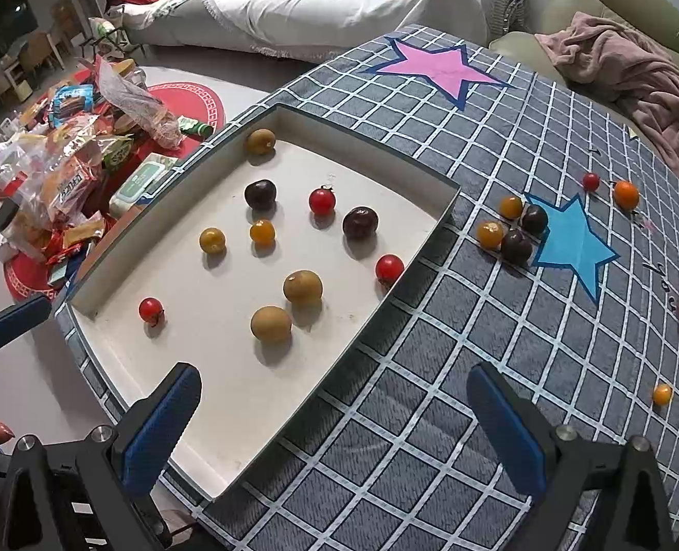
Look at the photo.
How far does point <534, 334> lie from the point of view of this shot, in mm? Estimated at 218 millimetres.
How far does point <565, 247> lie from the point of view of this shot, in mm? Somewhere near 253 millimetres.
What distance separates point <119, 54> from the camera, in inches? Maybe 58.8 inches.
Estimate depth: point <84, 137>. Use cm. Close to 45.5 centimetres.
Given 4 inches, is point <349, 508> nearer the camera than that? No
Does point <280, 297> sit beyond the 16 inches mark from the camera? No
